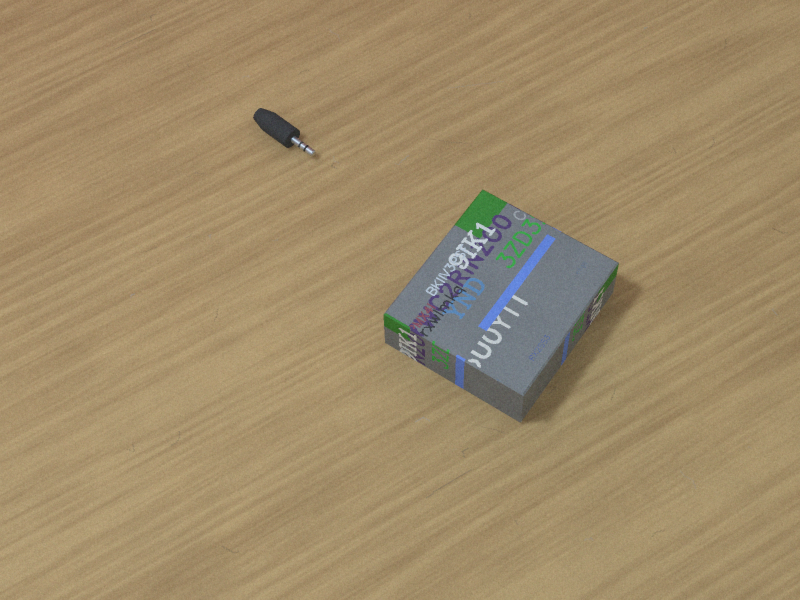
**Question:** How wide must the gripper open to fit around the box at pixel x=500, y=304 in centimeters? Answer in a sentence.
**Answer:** The physical width of the box at pixel x=500, y=304 comes out to 7.3 cm.

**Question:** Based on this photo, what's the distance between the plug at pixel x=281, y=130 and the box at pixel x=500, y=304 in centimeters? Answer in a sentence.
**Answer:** Taking depth into account, the plug at pixel x=281, y=130 and the box at pixel x=500, y=304 are 14.7 cm apart.

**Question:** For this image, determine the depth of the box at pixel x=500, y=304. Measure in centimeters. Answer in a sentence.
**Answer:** Looking through the camera, the box at pixel x=500, y=304 is about 64.5 cm away.

